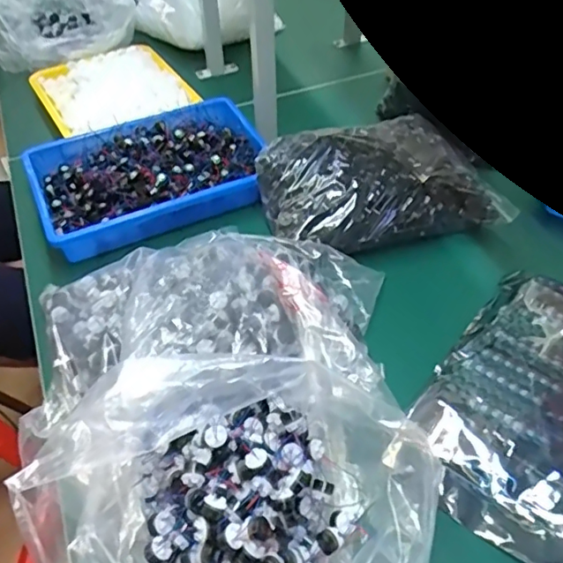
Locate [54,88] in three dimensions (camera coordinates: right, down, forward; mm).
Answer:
(-493, -419, 1197)

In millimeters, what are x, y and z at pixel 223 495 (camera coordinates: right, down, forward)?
(-54, 200, 515)

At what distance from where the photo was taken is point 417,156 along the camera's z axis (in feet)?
2.686

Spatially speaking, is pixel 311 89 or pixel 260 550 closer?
pixel 260 550

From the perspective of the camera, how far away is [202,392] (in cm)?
49.2

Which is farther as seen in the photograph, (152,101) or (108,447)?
(152,101)

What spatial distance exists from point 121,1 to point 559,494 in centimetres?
122.7

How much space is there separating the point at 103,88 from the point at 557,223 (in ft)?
2.948

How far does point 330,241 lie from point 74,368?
1.215 ft

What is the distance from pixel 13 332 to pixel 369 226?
33.00 inches

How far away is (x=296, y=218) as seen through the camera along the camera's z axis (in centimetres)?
78.6

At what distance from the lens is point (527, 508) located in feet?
1.854

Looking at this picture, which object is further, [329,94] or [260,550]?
[329,94]

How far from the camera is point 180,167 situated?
2.849 ft

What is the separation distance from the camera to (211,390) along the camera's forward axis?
492 millimetres

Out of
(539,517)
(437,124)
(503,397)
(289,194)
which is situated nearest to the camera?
(539,517)

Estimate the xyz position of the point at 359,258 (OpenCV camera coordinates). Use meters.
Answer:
(0.115, -0.033, 0.811)

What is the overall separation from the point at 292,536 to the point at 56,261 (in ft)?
1.791

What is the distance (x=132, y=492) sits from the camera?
523 mm

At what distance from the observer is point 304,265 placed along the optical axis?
2.279ft

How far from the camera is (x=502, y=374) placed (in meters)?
0.650

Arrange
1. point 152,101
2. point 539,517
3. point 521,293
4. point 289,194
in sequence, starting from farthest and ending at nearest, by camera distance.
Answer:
point 152,101 > point 289,194 > point 521,293 > point 539,517

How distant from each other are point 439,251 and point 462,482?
0.360 metres
